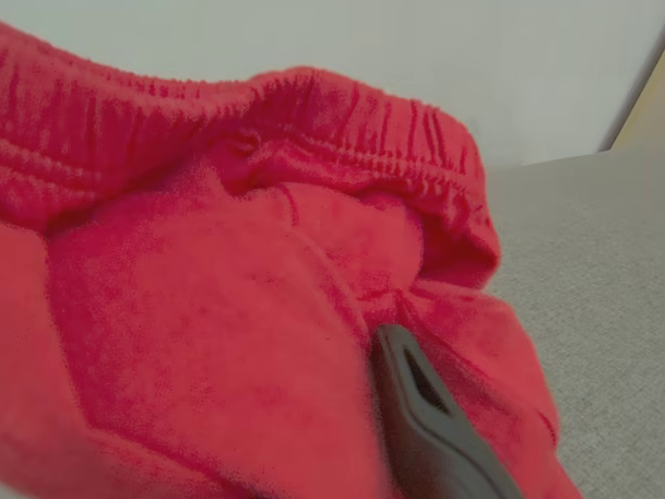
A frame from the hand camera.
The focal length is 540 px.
1. Let me know whether pixel 313,47 is farther from the camera than 30 cm.
(1) Yes
(2) No
(1) Yes
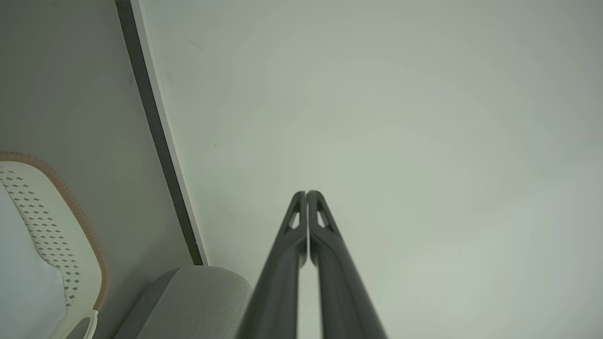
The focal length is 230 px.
2. Let me know whether pixel 80,287 is farther from the camera than 60 cm.
(1) Yes
(2) No
(2) No
